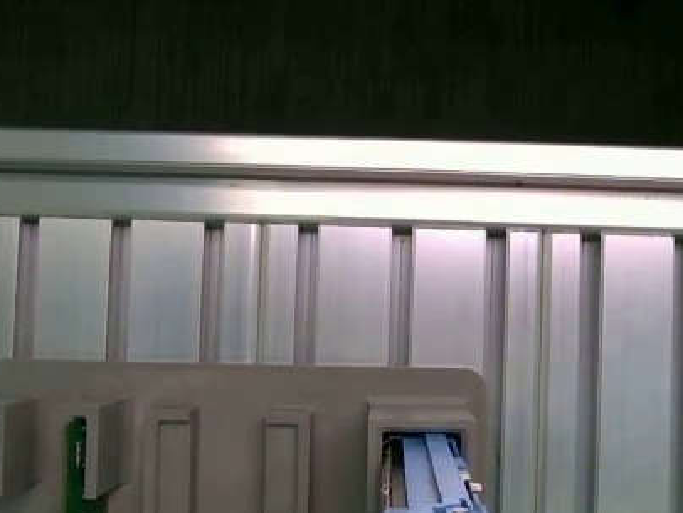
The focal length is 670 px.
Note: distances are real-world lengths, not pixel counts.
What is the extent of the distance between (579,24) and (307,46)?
0.441 m

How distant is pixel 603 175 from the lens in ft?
0.895

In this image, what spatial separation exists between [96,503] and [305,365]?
0.319 feet

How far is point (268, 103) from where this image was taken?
3.550ft

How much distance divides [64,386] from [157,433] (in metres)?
0.045

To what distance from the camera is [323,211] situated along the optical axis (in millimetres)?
282

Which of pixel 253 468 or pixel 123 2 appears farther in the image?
pixel 123 2

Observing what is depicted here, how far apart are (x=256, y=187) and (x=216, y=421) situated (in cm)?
9.8

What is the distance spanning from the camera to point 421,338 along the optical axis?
275mm

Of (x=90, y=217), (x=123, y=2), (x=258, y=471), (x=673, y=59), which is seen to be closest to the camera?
(x=258, y=471)

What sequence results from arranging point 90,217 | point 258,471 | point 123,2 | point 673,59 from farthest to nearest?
point 123,2 → point 673,59 → point 90,217 → point 258,471

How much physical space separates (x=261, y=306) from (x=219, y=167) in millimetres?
61

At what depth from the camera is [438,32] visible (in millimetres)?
1078

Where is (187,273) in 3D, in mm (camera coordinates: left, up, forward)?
(64, -7, 284)

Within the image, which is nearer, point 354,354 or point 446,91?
point 354,354

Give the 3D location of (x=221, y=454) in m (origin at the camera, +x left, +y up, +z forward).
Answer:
(0.048, -0.080, 0.268)

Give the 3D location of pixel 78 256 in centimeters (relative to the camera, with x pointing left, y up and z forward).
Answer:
(11.0, 0.0, 28.8)

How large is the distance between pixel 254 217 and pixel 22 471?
13.6 centimetres

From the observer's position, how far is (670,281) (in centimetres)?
27.0

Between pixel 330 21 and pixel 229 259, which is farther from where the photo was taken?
pixel 330 21

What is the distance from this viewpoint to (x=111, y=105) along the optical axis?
1103 mm

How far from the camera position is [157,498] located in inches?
10.39

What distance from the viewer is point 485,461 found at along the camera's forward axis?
26.5cm
